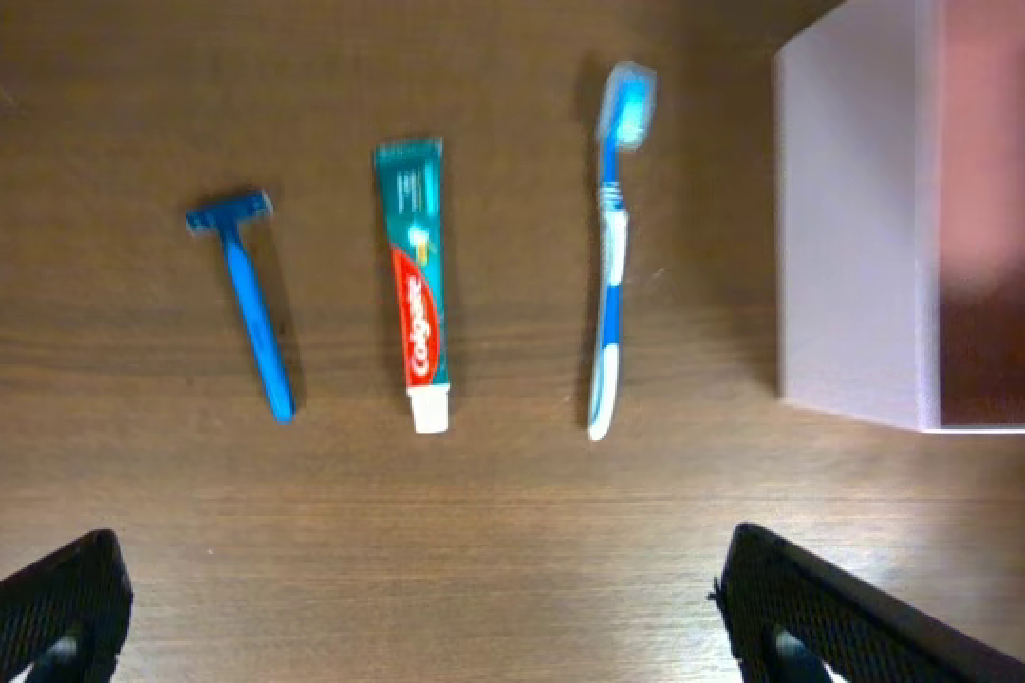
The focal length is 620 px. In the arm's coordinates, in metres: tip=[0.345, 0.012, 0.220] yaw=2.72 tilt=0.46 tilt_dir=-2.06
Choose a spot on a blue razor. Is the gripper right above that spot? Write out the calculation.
Blue razor: at (249, 207)
Spot straight below the gripper: (415, 414)
Gap right in the picture ≈ -0.085 m
Gap up in the picture ≈ 0.103 m
Picture right, in the arm's axes = (cos(yaw), sin(yaw)) = (cos(2.72), sin(2.72)) = (-0.912, 0.409)
Picture up, in the arm's axes = (-sin(yaw), cos(yaw)) = (-0.409, -0.912)
Move = gap right × picture right + gap up × picture up = -0.085 × (-0.912, 0.409) + 0.103 × (-0.409, -0.912) = (0.035, -0.129) m
Target = tip + move = (0.345, 0.012) + (0.035, -0.129) = (0.380, -0.117) m
Length of the move = √(0.035² + (-0.129)²) = 0.134 m
Lined up (within 0.02 m)? 0.134 ≥ 0.02, so no
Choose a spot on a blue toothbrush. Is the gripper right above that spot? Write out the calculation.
Blue toothbrush: at (625, 116)
Spot straight below the gripper: (415, 414)
Gap right in the picture ≈ 0.107 m
Gap up in the picture ≈ 0.151 m
Picture right, in the arm's axes = (cos(yaw), sin(yaw)) = (cos(2.72), sin(2.72)) = (-0.912, 0.409)
Picture up, in the arm's axes = (-sin(yaw), cos(yaw)) = (-0.409, -0.912)
Move = gap right × picture right + gap up × picture up = 0.107 × (-0.912, 0.409) + 0.151 × (-0.409, -0.912) = (-0.159, -0.094) m
Target = tip + move = (0.345, 0.012) + (-0.159, -0.094) = (0.186, -0.082) m
Length of the move = √((-0.159)² + (-0.094)²) = 0.185 m
Lined up (within 0.02 m)? 0.185 ≥ 0.02, so no
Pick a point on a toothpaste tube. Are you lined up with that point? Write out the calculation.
Toothpaste tube: at (405, 160)
Spot straight below the gripper: (415, 414)
Gap right in the picture ≈ -0.006 m
Gap up in the picture ≈ 0.128 m
Picture right, in the arm's axes = (cos(yaw), sin(yaw)) = (cos(2.72), sin(2.72)) = (-0.912, 0.409)
Picture up, in the arm's axes = (-sin(yaw), cos(yaw)) = (-0.409, -0.912)
Move = gap right × picture right + gap up × picture up = -0.006 × (-0.912, 0.409) + 0.128 × (-0.409, -0.912) = (-0.047, -0.119) m
Target = tip + move = (0.345, 0.012) + (-0.047, -0.119) = (0.298, -0.107) m
Length of the move = √((-0.047)² + (-0.119)²) = 0.128 m
Lined up (within 0.02 m)? 0.128 ≥ 0.02, so no
